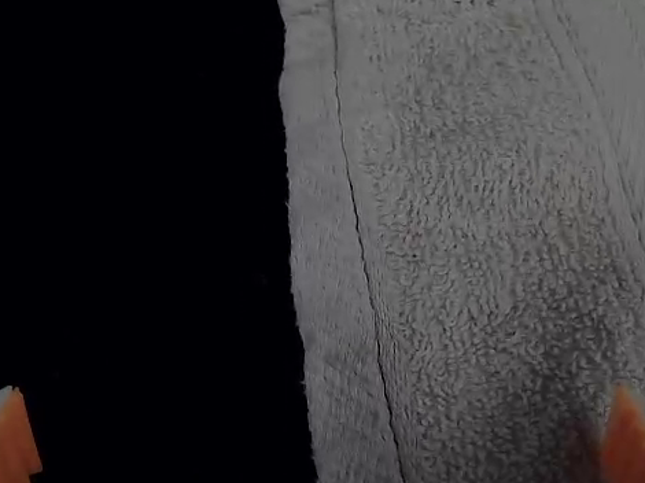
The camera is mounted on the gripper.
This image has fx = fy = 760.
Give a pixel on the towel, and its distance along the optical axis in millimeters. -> [479, 247], 137 millimetres
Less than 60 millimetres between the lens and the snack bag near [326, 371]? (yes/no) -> snack bag not visible
